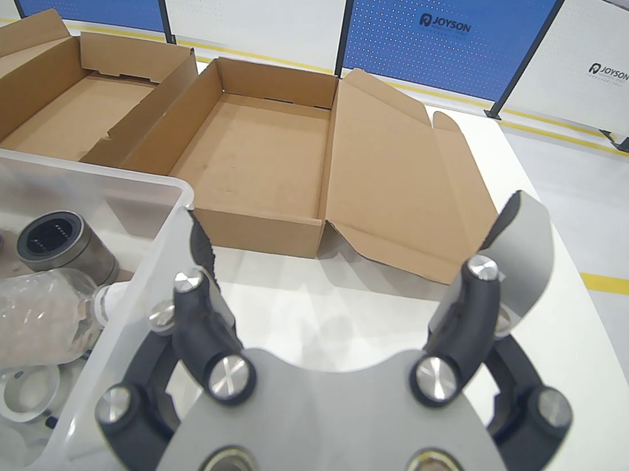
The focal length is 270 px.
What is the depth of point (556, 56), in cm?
203.4
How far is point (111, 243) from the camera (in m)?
0.28
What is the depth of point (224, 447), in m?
0.05
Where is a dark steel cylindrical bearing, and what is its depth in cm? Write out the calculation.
Location: (66, 248)
Edge pixels: (65, 268), (76, 213)
Size in the image = √((76 − 65)² + (268 − 213)²) = 56 px
Physical size ≈ 4.5 cm
Depth = focal length × physical size / size in the image = 270 × 4.5 / 56 = 21.7 cm
